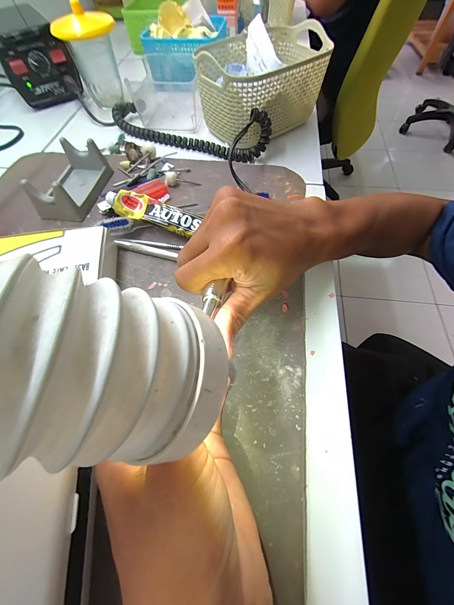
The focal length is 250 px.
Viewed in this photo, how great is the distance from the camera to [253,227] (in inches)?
6.17

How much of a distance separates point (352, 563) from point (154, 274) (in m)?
0.247

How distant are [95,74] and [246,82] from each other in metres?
0.279

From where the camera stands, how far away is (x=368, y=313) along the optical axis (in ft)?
3.544

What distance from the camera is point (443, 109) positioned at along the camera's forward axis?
1542 mm

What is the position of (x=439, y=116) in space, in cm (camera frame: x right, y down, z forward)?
(134.0, -117.0, 156.8)

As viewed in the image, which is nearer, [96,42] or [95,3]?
[96,42]

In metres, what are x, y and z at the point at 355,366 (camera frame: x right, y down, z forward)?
(0.211, 0.105, 0.409)

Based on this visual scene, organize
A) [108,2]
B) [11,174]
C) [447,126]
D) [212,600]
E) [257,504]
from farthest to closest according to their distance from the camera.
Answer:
1. [447,126]
2. [108,2]
3. [11,174]
4. [257,504]
5. [212,600]

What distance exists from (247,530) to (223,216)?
16.5 cm

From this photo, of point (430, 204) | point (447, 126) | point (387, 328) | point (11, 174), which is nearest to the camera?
point (430, 204)

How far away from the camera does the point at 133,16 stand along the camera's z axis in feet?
1.612

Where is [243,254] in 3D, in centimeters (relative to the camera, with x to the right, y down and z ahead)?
(1.0, -2.9, 14.9)

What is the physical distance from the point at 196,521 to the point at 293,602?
0.325 feet

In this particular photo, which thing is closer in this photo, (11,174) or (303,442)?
(303,442)

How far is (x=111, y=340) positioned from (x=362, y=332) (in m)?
1.160

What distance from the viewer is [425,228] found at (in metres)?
0.287

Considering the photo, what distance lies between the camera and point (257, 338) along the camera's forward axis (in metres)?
0.205

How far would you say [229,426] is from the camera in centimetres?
17.4

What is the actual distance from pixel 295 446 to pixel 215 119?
15.06 inches

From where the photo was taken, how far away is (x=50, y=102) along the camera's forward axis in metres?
0.426

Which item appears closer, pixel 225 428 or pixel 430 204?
pixel 225 428

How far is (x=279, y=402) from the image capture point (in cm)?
18.1
